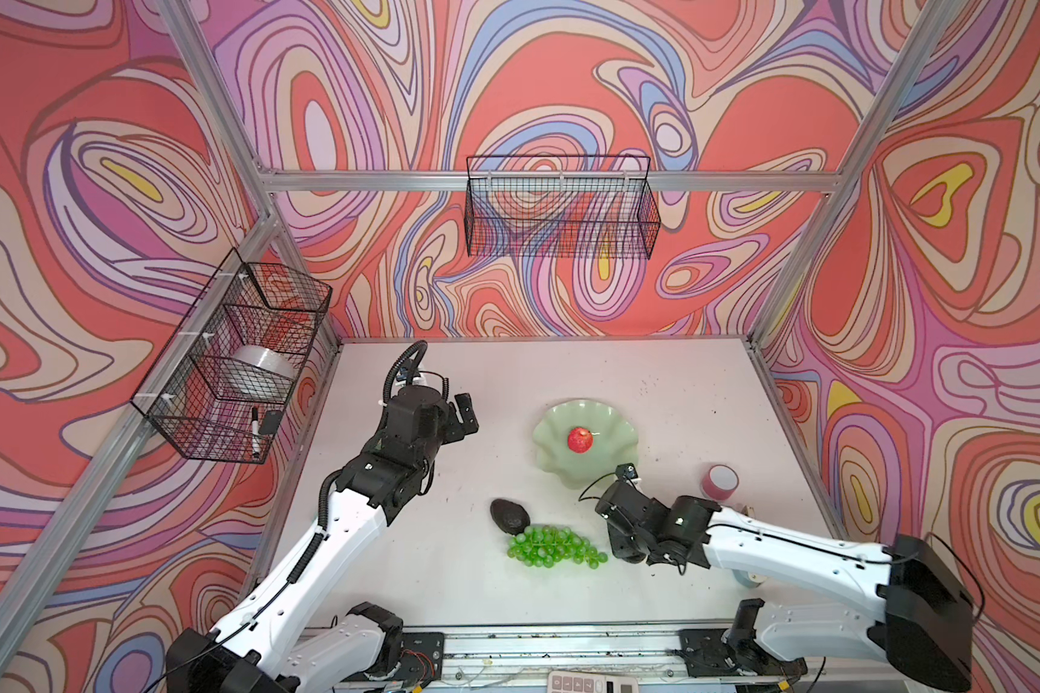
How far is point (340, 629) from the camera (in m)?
0.592
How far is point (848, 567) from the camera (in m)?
0.457
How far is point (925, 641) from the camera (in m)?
0.403
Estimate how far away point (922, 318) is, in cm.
75.0
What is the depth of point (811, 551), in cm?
48.3
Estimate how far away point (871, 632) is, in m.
0.483
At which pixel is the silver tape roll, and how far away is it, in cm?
(276, 367), 74.8 cm
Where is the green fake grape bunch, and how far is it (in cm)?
(540, 546), 83.7 cm
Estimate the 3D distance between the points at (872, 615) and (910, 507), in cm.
45.6
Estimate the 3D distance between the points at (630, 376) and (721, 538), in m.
0.662
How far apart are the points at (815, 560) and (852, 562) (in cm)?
3.2
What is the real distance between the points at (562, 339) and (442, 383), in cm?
67.0
